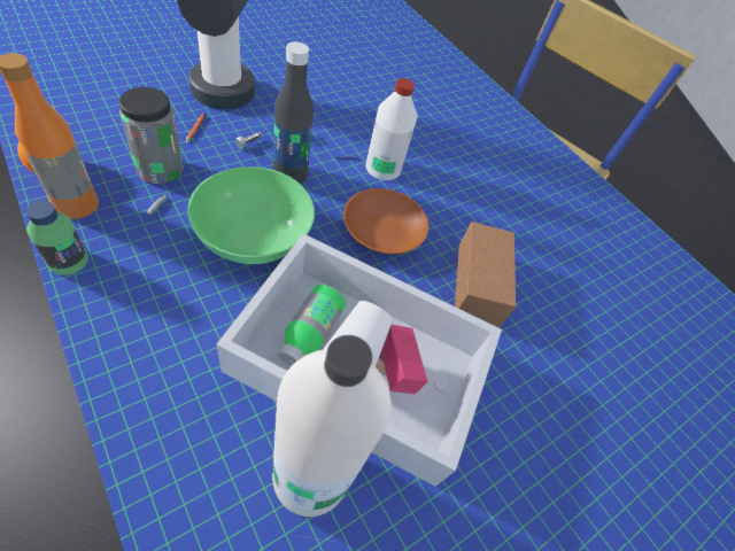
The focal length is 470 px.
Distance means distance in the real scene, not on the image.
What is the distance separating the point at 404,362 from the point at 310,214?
0.913ft

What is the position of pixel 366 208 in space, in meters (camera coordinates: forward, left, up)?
(0.804, 0.001, 0.114)

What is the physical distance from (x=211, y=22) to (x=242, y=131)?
18.1cm

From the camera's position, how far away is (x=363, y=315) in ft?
1.862

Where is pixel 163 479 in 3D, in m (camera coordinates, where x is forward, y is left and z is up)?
(0.520, 0.224, -0.224)

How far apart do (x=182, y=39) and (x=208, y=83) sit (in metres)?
0.220

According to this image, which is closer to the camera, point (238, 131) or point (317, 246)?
point (317, 246)

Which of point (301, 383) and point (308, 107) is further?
point (308, 107)

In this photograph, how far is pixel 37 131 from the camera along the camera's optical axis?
1.907 feet

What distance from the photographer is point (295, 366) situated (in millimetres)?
365

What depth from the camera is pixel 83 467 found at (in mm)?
1194

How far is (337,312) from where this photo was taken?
2.081ft

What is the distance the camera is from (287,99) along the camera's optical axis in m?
0.693

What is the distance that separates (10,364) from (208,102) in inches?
38.97

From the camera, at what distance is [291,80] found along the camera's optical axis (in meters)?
0.675

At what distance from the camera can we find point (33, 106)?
0.565 meters

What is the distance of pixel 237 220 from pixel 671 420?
2.323ft

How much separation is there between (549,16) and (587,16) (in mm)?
109

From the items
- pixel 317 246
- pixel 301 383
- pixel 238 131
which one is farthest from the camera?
pixel 238 131

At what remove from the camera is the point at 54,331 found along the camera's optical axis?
138.7 cm

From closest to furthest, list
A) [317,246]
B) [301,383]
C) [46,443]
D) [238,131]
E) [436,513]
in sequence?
[301,383] → [436,513] → [317,246] → [238,131] → [46,443]

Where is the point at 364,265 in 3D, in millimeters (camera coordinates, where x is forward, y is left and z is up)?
(647, 4, 13)

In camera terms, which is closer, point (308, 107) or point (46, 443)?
point (308, 107)
